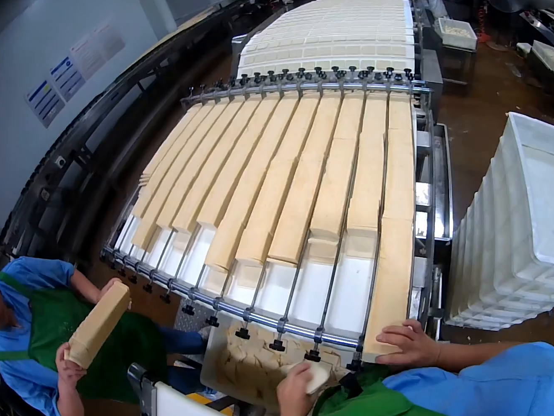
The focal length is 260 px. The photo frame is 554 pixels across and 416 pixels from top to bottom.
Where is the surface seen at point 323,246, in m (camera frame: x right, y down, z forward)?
(0.116, 0.096, 0.635)

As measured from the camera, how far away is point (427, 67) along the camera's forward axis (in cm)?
115.1

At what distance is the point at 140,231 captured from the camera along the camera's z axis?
2.920ft

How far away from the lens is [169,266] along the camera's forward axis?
809 millimetres

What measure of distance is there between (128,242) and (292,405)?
2.812 ft

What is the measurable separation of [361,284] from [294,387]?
288 mm

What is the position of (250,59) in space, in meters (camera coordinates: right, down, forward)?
(-0.215, -0.992, 1.527)

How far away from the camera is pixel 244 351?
41.57 inches

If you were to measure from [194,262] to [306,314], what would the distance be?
39.6cm

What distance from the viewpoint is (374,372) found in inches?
18.08

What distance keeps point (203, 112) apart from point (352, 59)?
0.851m

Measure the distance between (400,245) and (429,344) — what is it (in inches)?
9.50

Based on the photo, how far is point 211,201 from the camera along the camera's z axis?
82.5cm

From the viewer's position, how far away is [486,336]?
1.151 meters

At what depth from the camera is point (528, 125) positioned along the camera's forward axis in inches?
22.90

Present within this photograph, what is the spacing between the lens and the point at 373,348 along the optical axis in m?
0.397

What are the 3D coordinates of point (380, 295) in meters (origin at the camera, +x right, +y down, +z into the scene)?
(0.213, 0.187, 0.491)

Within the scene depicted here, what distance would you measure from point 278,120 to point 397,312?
76.2cm
